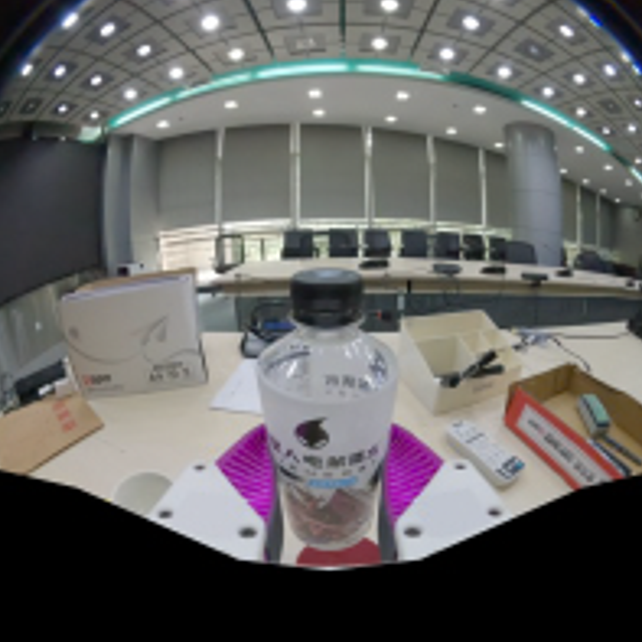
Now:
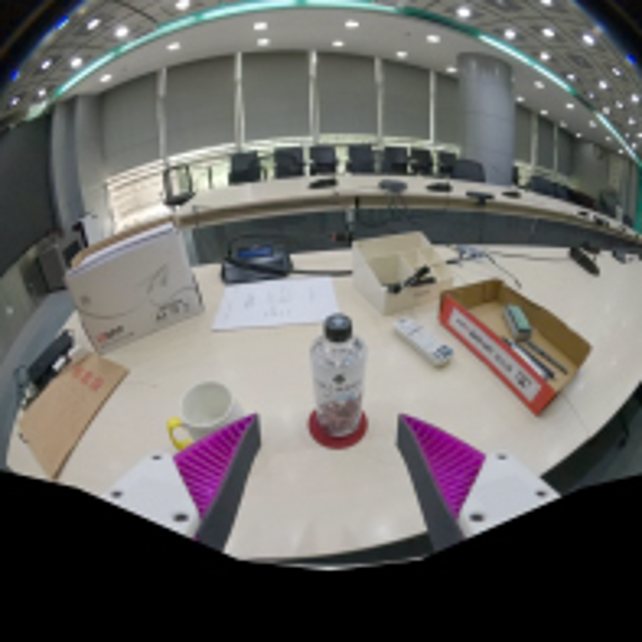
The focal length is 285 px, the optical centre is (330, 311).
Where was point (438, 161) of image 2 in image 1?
[489, 246]
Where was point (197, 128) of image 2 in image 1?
[253, 198]
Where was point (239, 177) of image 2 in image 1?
[291, 253]
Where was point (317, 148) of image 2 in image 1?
[372, 232]
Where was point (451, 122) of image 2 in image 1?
[501, 204]
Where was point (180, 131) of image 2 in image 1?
[236, 198]
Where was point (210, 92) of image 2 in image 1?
[267, 162]
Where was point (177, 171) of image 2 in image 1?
[231, 239]
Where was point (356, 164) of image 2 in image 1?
[409, 249]
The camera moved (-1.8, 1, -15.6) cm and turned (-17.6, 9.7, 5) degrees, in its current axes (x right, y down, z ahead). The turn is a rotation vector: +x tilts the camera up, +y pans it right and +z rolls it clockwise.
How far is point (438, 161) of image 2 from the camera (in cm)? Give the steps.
Match in image 1: (489, 246)
Lens distortion: too large to triangulate
Estimated depth ≈ 546.1 cm
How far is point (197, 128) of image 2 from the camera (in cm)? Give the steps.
Match in image 1: (253, 198)
Lens distortion: too large to triangulate
Estimated depth ≈ 377.4 cm
